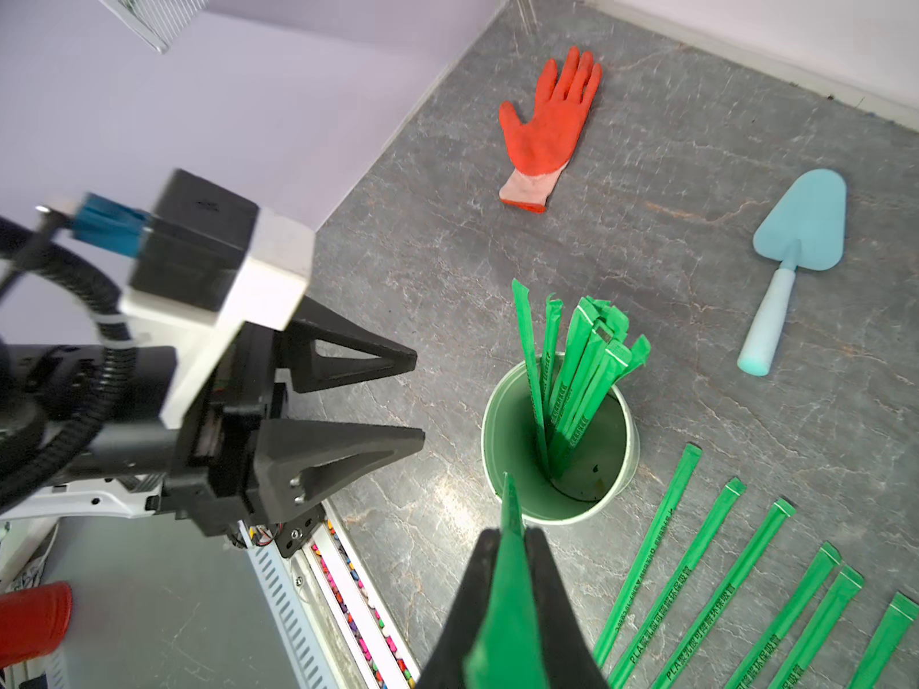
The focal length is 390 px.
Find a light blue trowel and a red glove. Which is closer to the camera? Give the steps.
Light blue trowel: at (800, 233), depth ≈ 37.7 cm
Red glove: at (540, 142), depth ≈ 51.4 cm
Depths: 37.7 < 51.4
Closer: light blue trowel
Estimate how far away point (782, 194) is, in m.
0.40
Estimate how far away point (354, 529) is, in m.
0.46
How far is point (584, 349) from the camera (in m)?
0.24
